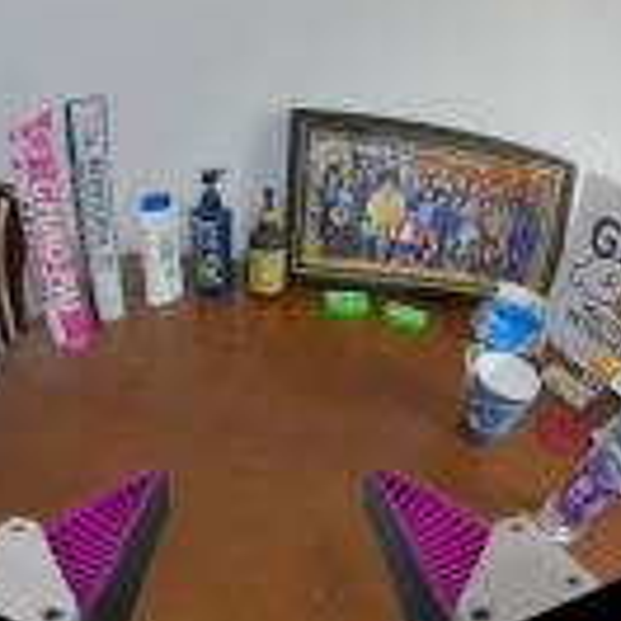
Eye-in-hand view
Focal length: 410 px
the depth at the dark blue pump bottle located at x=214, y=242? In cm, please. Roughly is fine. Approximately 70 cm.
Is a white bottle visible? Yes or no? Yes
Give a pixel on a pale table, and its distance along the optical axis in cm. I don't see the pale table anywhere in the frame.
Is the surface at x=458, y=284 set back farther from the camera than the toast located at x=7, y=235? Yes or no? No toast in view, so I can't say.
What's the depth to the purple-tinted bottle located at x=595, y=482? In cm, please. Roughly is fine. Roughly 32 cm from the viewpoint.
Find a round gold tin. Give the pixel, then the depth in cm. I don't see any round gold tin in this image.
